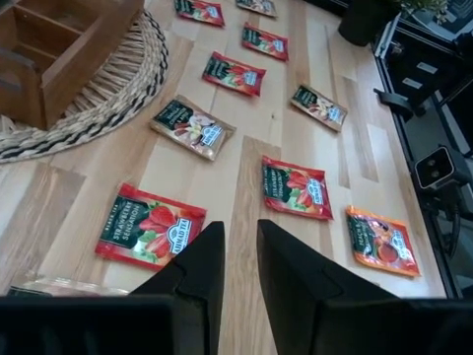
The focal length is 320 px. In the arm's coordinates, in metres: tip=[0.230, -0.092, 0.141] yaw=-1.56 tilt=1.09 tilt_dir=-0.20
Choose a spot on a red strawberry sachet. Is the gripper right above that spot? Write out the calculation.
Red strawberry sachet: pixel (154, 226)
Going straight down, the gripper lands at: (150, 339)
Offset right in the picture ~ -0.009 m
Offset up in the picture ~ 0.082 m
Picture right, in the arm's axes = (cos(yaw), sin(yaw)) = (cos(-1.56), sin(-1.56)) = (0.011, -1.000)
Picture up, in the arm's axes = (-sin(yaw), cos(yaw)) = (1.000, 0.011)
Move = offset right * picture right + offset up * picture up = -0.009 * (0.011, -1.000) + 0.082 * (1.000, 0.011) = (0.082, 0.010) m
Goal = tip + move = (0.230, -0.092) + (0.082, 0.010) = (0.312, -0.082) m
Distance to move = sqrt(0.082**2 + 0.010**2) = 0.083 m
Lined up (within 0.02 m)? 0.083 >= 0.02, so no
